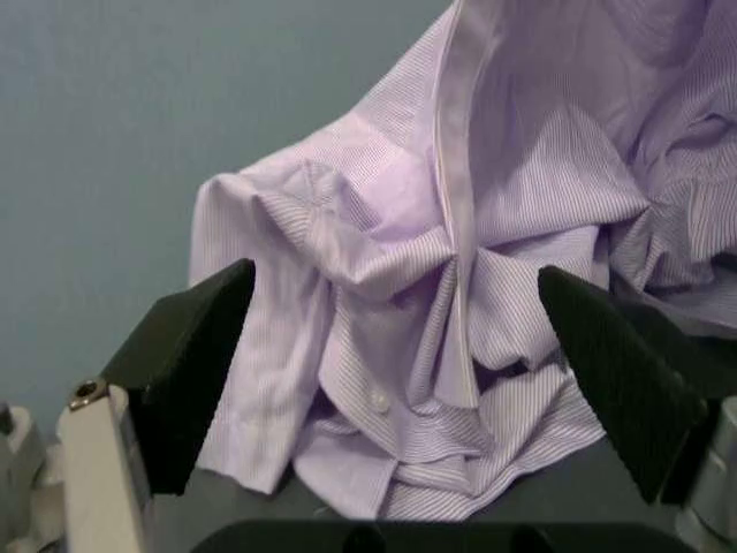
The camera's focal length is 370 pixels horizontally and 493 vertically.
From the camera, how far is the shirt at (461, 288)? Roughly is fine. Answer in a sentence. The camera is 20 cm from the shirt at (461, 288).
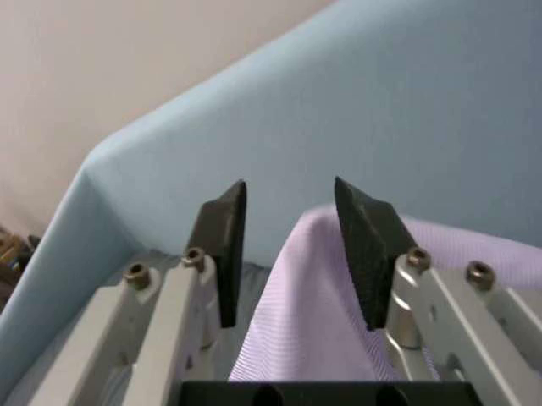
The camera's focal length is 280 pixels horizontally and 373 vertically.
From the camera, how far is the spot at pixel (330, 179)? Roughly is fine. Answer in a sentence. The camera is 50 cm from the spot at pixel (330, 179).
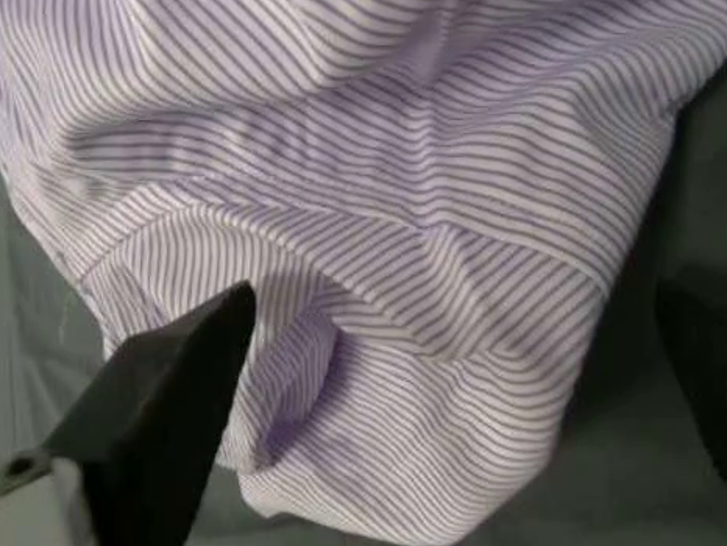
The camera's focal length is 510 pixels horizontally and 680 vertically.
From the camera, how far is the shirt at (383, 161)? Roughly is fine. Answer in a sentence. The camera is 14 cm from the shirt at (383, 161).
